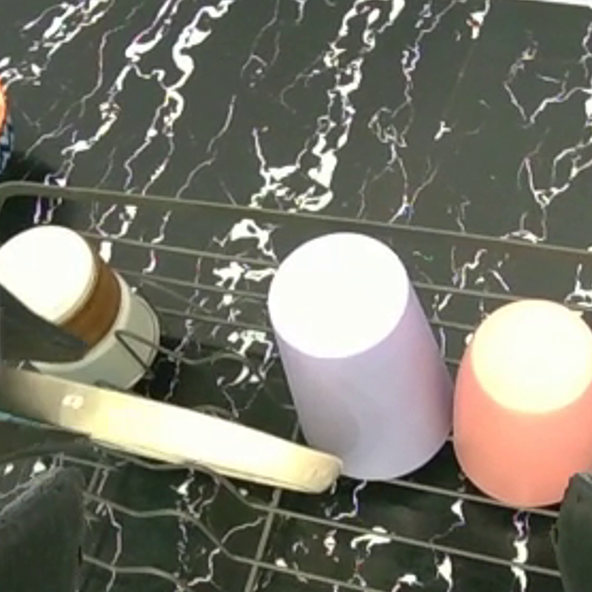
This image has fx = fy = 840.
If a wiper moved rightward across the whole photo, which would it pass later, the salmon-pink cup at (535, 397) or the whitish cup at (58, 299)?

the salmon-pink cup

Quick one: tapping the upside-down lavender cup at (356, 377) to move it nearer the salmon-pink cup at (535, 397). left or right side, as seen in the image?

left

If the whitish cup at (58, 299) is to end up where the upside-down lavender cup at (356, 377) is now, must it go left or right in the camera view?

right

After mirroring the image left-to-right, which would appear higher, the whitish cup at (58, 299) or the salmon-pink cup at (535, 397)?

the whitish cup

